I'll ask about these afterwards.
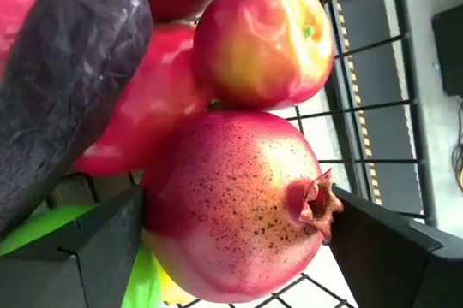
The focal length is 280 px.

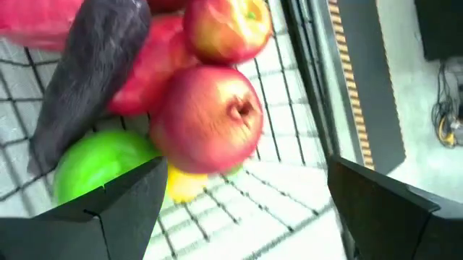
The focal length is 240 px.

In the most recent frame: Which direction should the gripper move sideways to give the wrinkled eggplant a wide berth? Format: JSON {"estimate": "right"}
